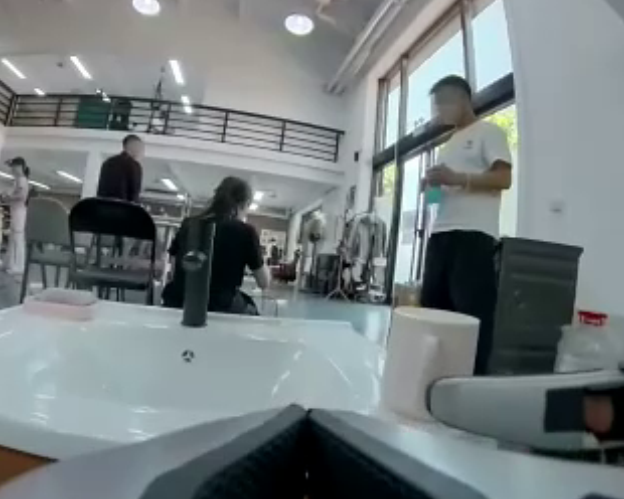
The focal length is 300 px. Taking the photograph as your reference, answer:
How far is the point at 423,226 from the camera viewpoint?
3982mm

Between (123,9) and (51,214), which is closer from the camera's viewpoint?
(51,214)

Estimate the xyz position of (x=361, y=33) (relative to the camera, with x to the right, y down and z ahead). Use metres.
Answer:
(0.897, -3.896, 4.829)

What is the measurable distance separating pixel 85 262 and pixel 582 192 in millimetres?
3316

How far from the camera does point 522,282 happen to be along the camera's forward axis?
1.347m

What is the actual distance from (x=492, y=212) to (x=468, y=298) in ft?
1.389

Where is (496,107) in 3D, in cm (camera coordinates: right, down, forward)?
(206.8, -161.4, 298.6)

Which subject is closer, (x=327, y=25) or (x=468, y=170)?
(x=468, y=170)

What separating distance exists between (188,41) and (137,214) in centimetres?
618.0

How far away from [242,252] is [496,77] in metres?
3.515

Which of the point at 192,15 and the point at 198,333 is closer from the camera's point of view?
the point at 198,333

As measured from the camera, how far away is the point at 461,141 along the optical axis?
143.7 centimetres

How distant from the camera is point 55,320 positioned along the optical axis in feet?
1.126

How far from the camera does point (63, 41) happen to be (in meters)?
4.653

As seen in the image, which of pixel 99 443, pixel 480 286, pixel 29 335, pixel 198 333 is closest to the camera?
pixel 99 443

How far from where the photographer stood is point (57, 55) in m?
4.720

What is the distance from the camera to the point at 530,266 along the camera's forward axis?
1341mm

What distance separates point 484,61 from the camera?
312.6 cm

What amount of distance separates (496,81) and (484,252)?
2.733 m

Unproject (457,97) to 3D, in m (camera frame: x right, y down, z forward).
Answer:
(0.797, -0.837, 1.494)

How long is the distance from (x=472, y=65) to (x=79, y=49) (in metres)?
7.291

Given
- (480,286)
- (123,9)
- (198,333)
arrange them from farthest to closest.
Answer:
1. (123,9)
2. (480,286)
3. (198,333)

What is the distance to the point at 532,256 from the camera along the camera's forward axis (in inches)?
52.76
